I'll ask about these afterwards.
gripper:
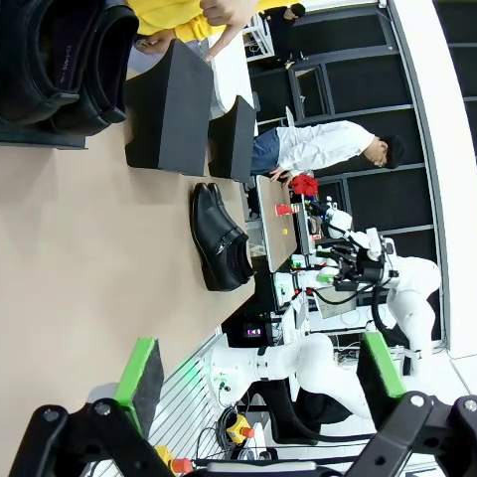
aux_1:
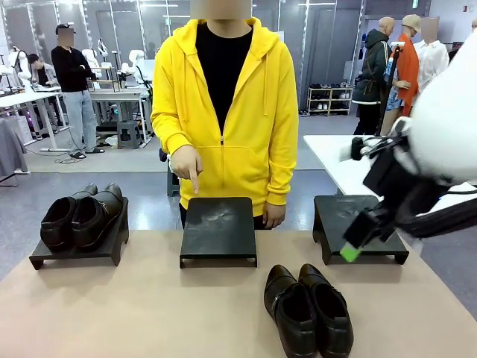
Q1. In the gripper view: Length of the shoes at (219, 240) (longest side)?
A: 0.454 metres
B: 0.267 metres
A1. B

